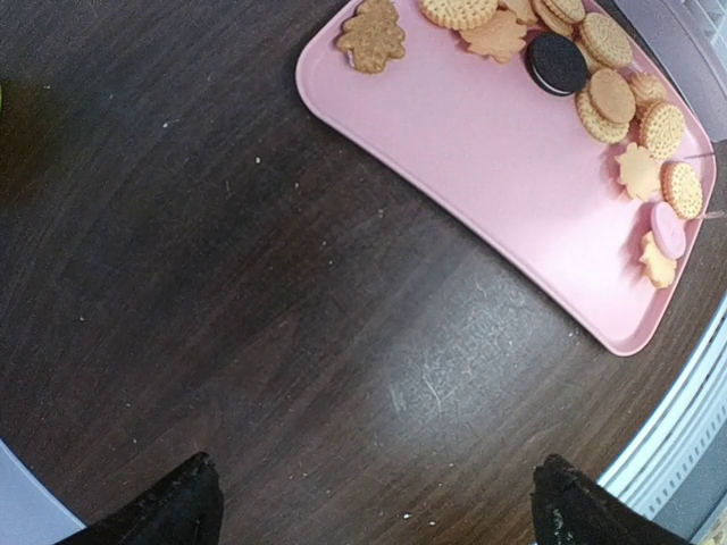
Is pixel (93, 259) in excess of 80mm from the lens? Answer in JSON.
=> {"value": true}
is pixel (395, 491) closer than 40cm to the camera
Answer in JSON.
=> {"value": true}
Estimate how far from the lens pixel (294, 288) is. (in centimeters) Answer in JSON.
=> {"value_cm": 21.0}
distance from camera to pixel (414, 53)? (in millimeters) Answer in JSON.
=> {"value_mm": 203}
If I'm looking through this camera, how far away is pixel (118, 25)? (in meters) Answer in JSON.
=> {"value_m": 0.177}
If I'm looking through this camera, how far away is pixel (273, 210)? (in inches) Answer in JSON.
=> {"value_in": 8.1}
